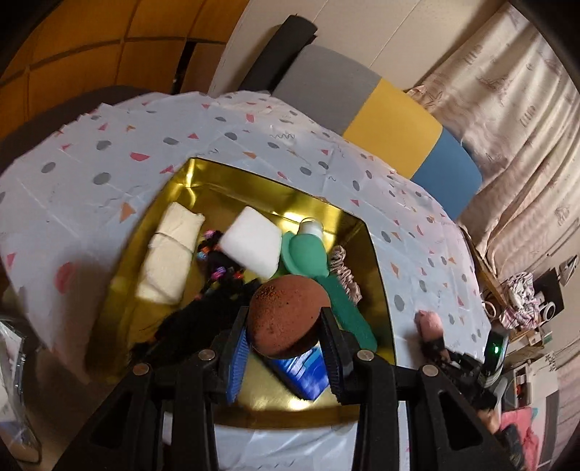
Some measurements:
<question>Which is further off, the pink scrunchie at pixel (x=346, y=272) or the round brown sponge at pixel (x=288, y=315)?</question>
<answer>The pink scrunchie.</answer>
<question>Which is further off, the blue packet at pixel (x=300, y=373) or the white foam block at pixel (x=251, y=240)?</question>
<answer>The white foam block.</answer>
<question>Which is further off, the cream folded cloth at pixel (x=170, y=253) or point (x=149, y=162)?</question>
<answer>Point (x=149, y=162).</answer>
<question>Which is further off, point (x=411, y=200) or the green bottle at pixel (x=304, y=249)?</question>
<answer>Point (x=411, y=200).</answer>
<question>Which is further off, point (x=330, y=258) or point (x=387, y=114)?</question>
<answer>Point (x=387, y=114).</answer>
